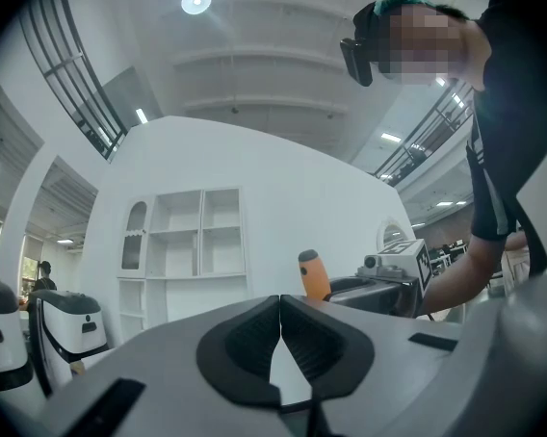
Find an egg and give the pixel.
I can't tell, because I don't see any egg.
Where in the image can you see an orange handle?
(313,275)
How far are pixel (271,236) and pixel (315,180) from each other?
approx. 0.82 m
